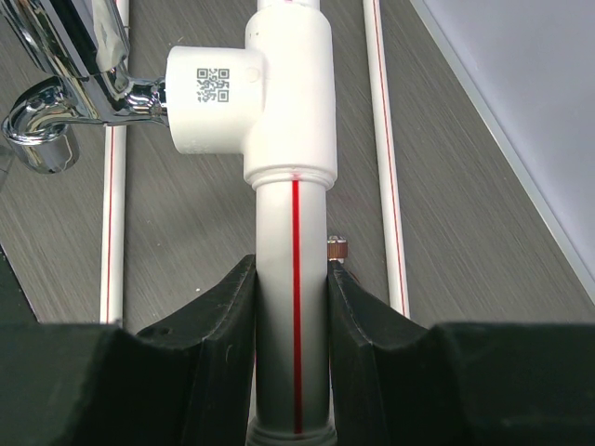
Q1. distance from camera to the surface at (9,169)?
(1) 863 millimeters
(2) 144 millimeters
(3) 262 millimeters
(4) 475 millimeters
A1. (4) 475 millimeters

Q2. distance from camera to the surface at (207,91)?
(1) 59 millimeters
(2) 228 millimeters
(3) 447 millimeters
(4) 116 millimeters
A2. (4) 116 millimeters

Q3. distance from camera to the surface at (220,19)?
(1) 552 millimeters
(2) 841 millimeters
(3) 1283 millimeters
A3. (1) 552 millimeters

